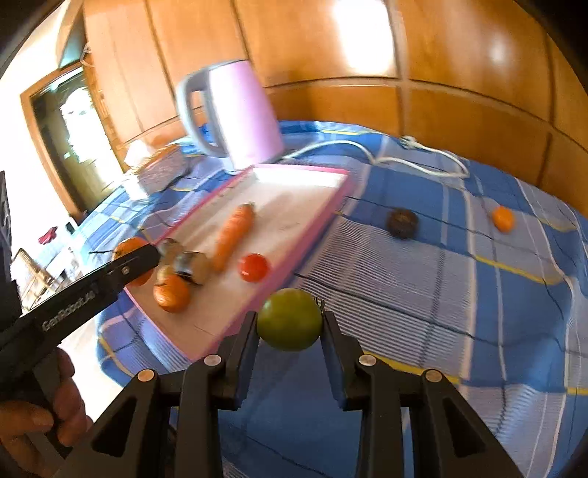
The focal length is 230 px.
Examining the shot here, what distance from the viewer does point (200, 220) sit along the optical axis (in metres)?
0.323

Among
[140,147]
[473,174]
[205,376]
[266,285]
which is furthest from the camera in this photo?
[140,147]

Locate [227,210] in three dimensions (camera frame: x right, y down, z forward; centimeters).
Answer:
(-9.5, -7.2, 33.8)

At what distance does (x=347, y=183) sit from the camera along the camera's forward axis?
0.295 meters

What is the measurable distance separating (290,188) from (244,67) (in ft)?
0.854

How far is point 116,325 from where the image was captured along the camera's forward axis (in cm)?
20.5

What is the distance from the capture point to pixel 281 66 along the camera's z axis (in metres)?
0.416

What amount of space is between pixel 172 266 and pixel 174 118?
789mm

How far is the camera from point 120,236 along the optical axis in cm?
39.6

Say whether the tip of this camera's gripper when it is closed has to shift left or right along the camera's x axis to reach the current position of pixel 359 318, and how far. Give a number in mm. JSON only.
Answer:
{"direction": "right", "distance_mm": 59}

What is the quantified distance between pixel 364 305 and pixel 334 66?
0.507m

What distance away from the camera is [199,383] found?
0.063 meters

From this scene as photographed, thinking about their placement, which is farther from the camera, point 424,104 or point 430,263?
point 424,104

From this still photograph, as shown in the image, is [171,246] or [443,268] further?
[171,246]

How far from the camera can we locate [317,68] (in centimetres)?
38.9

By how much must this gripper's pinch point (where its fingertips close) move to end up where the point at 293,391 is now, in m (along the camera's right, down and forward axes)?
(0.003, 0.062, 0.016)

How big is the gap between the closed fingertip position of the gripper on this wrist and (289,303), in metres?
0.027

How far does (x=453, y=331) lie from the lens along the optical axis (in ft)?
0.486

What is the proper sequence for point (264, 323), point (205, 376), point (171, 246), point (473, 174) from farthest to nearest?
1. point (473, 174)
2. point (171, 246)
3. point (264, 323)
4. point (205, 376)

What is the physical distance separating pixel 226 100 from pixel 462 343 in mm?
477

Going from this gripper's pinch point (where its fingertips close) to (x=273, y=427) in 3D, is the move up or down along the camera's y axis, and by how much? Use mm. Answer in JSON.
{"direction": "down", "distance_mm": 82}

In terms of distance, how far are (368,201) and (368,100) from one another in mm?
300

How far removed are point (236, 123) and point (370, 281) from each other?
0.357m

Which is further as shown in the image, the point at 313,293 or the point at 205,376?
the point at 313,293

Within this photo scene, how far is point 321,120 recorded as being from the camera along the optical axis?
19.23 inches

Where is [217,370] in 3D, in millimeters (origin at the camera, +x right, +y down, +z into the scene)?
(-26, 41, 71)

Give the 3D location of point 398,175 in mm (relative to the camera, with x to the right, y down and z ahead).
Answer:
(171, -127, 309)
